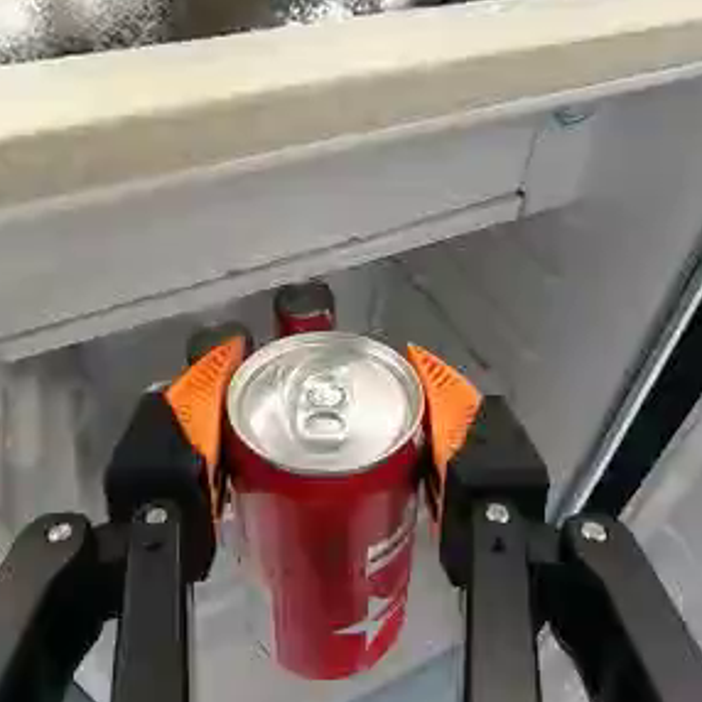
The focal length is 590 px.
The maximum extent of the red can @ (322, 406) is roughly 108 mm.
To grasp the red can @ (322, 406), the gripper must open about 49 mm.
